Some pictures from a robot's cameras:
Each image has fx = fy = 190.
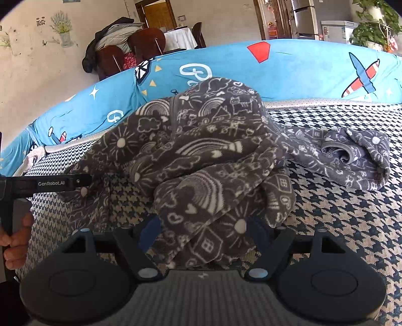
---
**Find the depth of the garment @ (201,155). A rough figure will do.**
227 mm

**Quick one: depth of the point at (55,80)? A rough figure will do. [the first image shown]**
1100 mm

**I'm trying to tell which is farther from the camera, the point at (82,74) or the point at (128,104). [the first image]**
The point at (82,74)

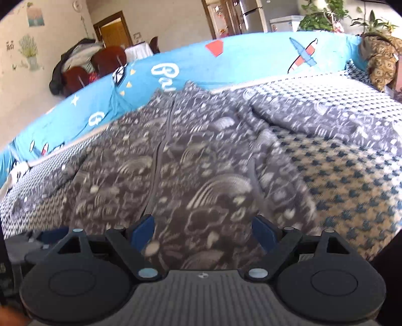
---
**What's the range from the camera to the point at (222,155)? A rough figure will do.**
270 mm

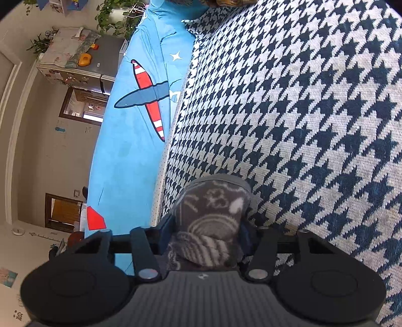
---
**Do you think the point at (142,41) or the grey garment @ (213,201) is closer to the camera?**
The grey garment @ (213,201)

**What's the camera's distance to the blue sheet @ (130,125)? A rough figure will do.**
378 mm

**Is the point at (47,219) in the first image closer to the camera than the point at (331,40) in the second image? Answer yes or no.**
Yes

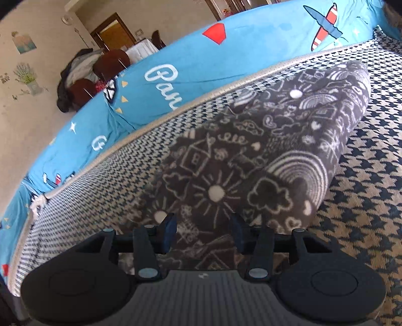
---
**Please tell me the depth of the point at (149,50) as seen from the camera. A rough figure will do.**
1585 mm

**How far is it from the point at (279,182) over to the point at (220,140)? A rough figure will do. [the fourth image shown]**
91 mm

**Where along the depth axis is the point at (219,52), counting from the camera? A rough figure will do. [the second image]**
501 mm

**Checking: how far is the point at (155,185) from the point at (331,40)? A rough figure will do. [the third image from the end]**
786 mm

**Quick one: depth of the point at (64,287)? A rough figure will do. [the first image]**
39 mm

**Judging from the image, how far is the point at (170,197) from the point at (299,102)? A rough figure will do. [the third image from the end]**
341 mm

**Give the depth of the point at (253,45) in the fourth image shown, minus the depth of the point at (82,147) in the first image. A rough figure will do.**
-175 mm

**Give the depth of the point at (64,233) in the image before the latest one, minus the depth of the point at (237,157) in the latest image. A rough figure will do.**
2553 mm

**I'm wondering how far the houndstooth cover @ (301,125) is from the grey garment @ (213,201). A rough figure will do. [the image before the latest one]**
87 mm

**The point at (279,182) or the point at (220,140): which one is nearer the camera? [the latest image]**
The point at (279,182)

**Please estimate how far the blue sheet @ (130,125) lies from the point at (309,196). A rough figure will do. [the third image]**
371 mm

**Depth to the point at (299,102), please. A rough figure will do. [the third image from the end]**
357 mm

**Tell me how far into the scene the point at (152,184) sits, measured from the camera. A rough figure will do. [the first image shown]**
238 mm

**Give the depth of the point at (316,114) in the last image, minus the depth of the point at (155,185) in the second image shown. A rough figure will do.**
-102 mm

